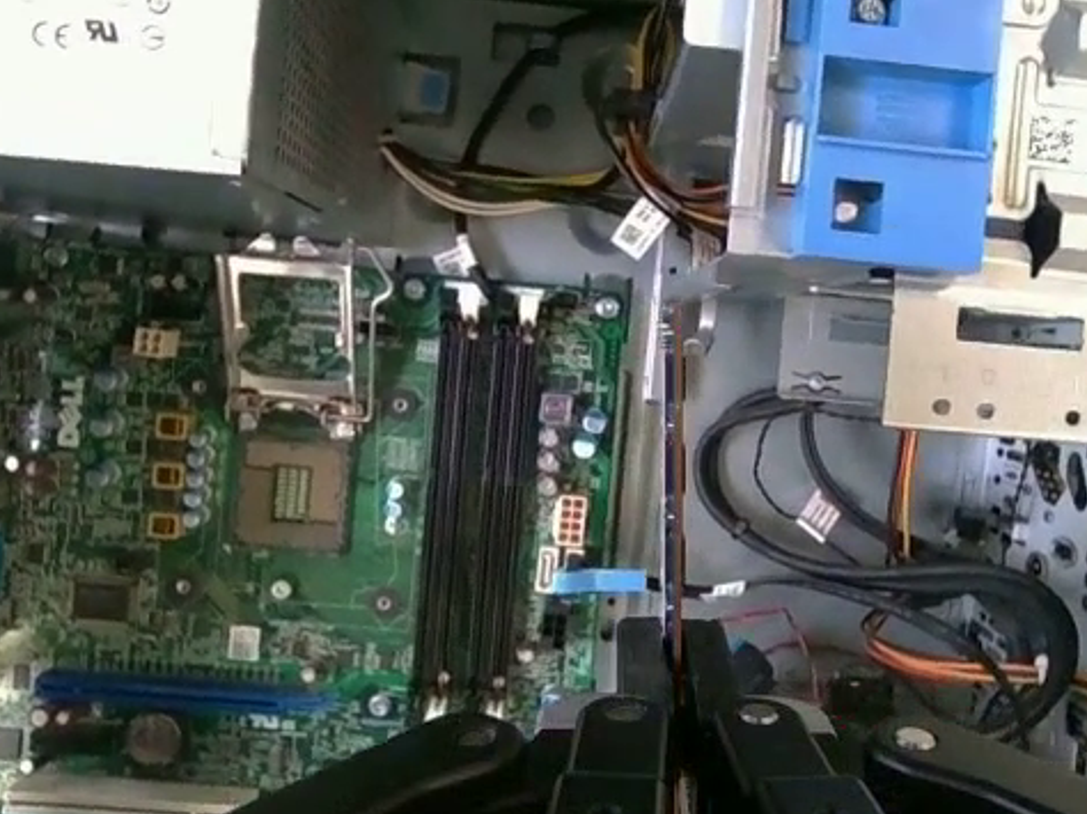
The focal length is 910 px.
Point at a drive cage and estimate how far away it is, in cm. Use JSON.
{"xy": [1072, 395], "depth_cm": 20.1}
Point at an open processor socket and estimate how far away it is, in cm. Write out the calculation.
Location: (292, 482)
Edge pixels: (236, 490), (344, 497)
Size in pixels = √((344 − 236)² + (497 − 490)²) = 108 px
True size ≈ 4.0 cm
Depth = focal length × true size ÷ size in pixels = 910 × 4.0 ÷ 108 = 33.7 cm
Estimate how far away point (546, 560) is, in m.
0.33
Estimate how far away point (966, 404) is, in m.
0.20
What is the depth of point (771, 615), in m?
0.35
